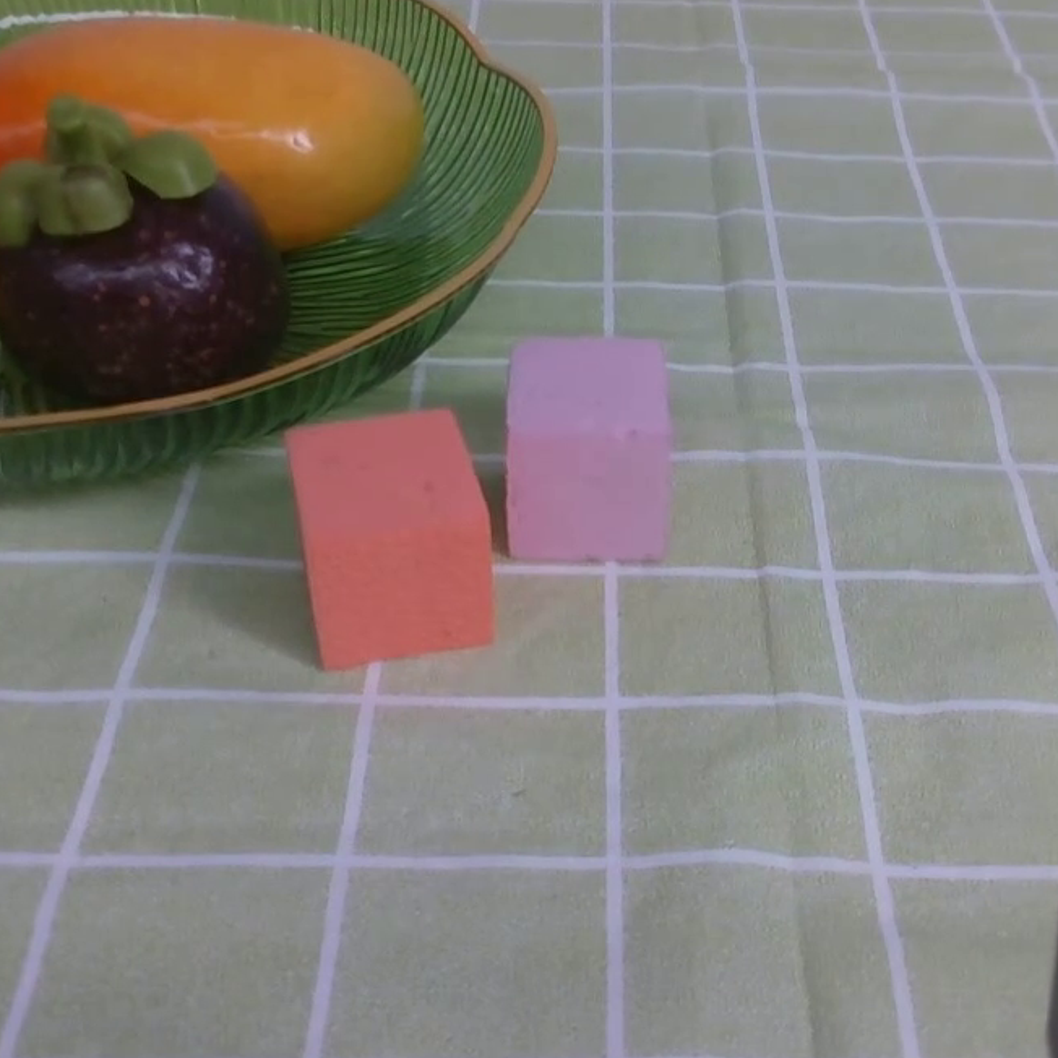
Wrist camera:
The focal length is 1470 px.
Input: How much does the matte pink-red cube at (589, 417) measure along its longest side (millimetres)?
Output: Approximately 47 millimeters.
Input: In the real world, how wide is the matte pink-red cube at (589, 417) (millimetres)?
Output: Approximately 33 millimeters.
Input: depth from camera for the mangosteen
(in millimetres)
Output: Approximately 311 millimeters.
